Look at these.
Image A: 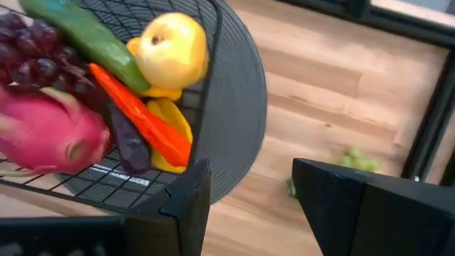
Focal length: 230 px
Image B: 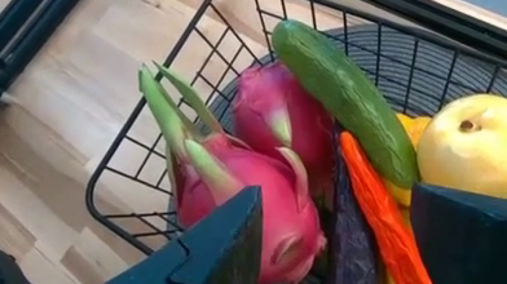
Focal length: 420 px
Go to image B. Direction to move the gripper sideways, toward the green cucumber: right.
